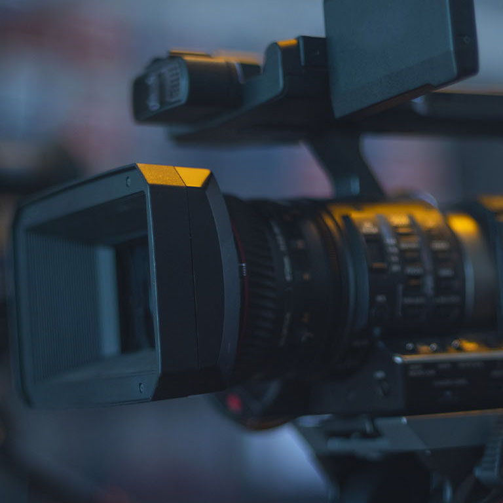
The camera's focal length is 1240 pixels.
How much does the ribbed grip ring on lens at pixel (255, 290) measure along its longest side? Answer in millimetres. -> Somewhere around 85 mm.
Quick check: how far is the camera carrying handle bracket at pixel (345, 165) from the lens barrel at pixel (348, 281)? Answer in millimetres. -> Just about 90 mm.
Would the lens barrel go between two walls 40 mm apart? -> No
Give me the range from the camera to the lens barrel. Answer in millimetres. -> Somewhere near 657 mm.
